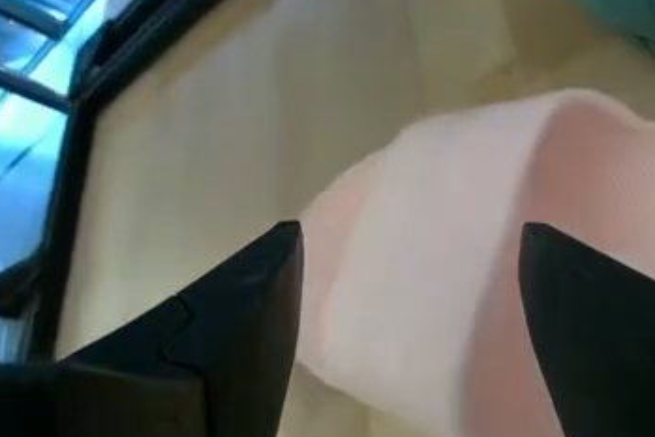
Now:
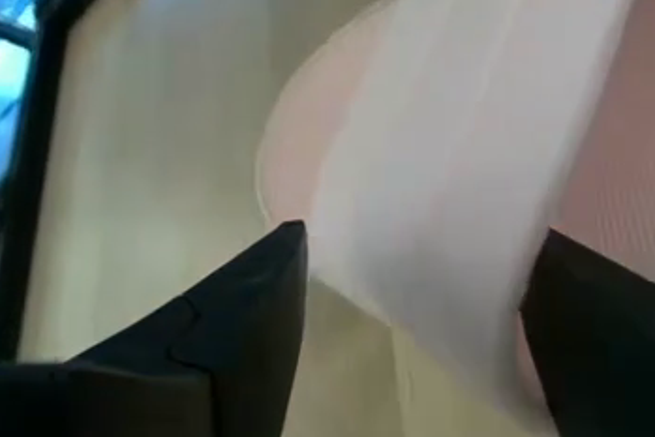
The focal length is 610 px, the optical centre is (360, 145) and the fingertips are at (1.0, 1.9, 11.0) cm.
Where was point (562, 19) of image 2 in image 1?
[477, 193]
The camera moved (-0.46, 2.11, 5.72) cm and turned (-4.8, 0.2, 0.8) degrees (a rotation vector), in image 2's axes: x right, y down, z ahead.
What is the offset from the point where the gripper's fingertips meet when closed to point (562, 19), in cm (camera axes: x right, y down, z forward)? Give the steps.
In image 1: (477, 193)
Lens distortion: small
With the camera's turn undone = (477, 193) rotated by (4.8, -0.2, -0.8) degrees = (475, 140)
Shift in y = 140 - 19 = 121 px
Pixels from centre = 140 - 145 = -5 px
Depth = (focal length · move down - pixels from centre · move ahead) / shift = (610 · 2.11 - (-5) · 5.72) / 121 = (1287.1 - (-28.6)) / 121 = 1315.7 / 121 = 10.9 cm
Right of the camera = (x - centre x) · depth / focal length = (562 - 360) · 10.9 / 610 = 3.6 cm
Down from the camera = (y - centre y) · depth / focal length = (19 - 145) · 10.9 / 610 = -2.3 cm
Offset = (right, down, depth) - fingertips = (3.6, -2.3, 10.9) - (1.0, 1.9, 11.0) = (2.6, -4.2, -0.1) cm
Between the fingers? no
